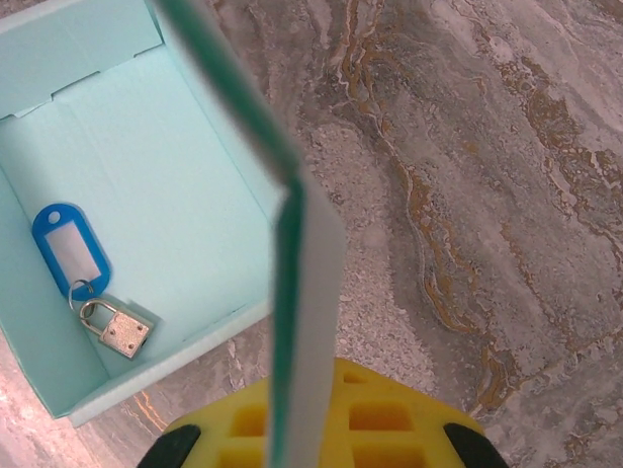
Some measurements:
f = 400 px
**Question:** Compute the norm of the vector from the point at x=41, y=242 to the point at x=353, y=332. (in cm) Round it.
**Answer:** 15

**Question:** If you measured from the camera, would the point at x=48, y=392 or the point at x=577, y=122 be closer?
**Answer:** point at x=48, y=392

**Question:** Figure out whether the point at x=370, y=19 or the point at x=353, y=332 is nearer the camera.
**Answer:** point at x=353, y=332

**Question:** I want to know how far the point at x=577, y=122 is from the point at x=370, y=163. (in cm) Round it.
**Answer:** 13

**Question:** how far between the point at x=48, y=392 and the point at x=370, y=19
(in cm) Round it.
**Answer:** 24

**Question:** Guess how far the point at x=41, y=242 is from the lens. (in cm) Round it.
**Answer:** 19

**Question:** Range to the point at x=138, y=148, in cm? Round it.
**Answer:** 20

